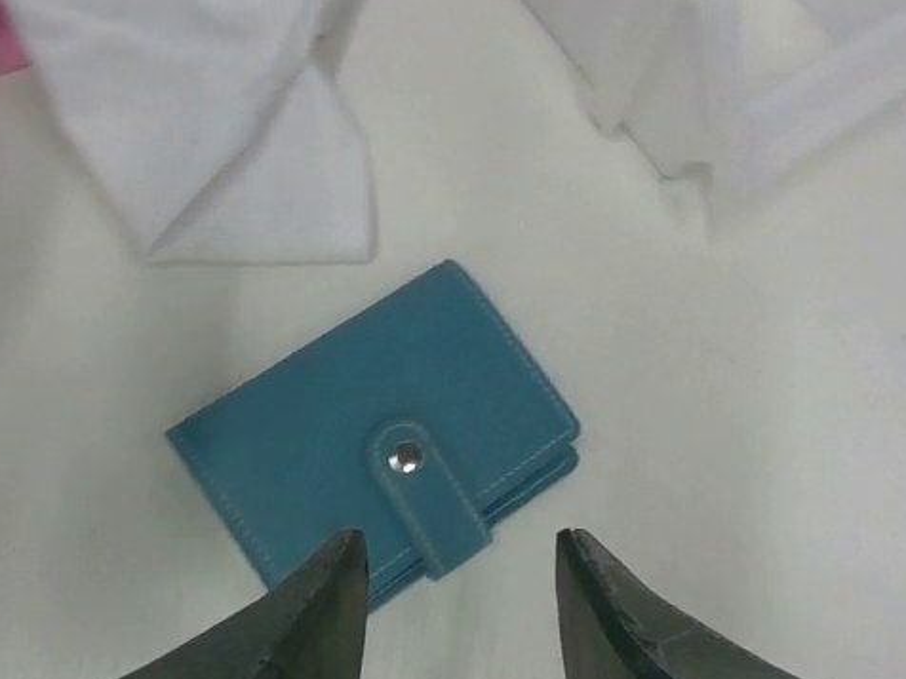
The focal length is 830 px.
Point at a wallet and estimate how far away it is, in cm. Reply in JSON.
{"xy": [402, 430], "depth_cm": 24.4}
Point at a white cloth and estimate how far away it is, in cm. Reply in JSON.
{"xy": [206, 120], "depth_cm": 25.7}
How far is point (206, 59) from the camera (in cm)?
25.4
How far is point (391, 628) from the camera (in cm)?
24.7
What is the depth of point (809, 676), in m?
0.261
